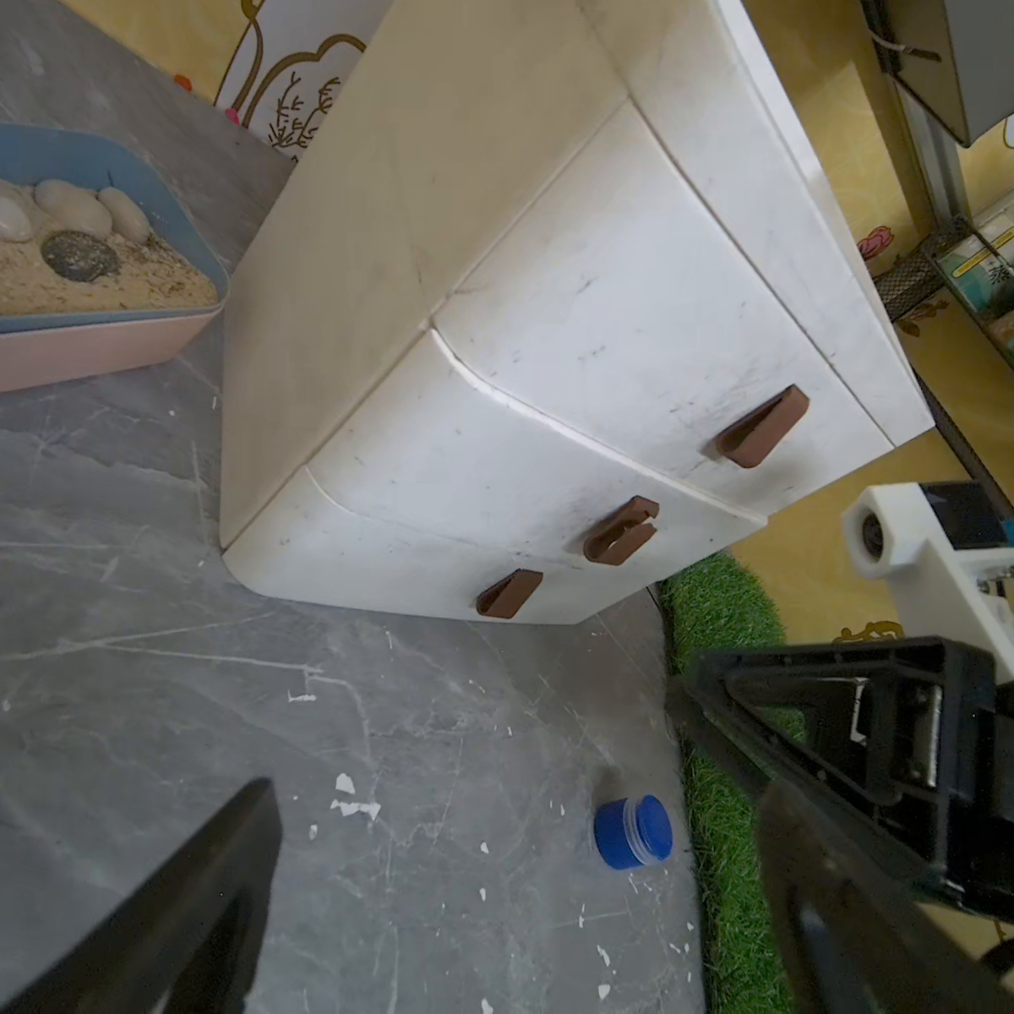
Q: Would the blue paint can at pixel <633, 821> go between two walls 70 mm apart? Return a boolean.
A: True
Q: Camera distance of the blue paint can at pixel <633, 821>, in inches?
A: I'd estimate 12.7 in.
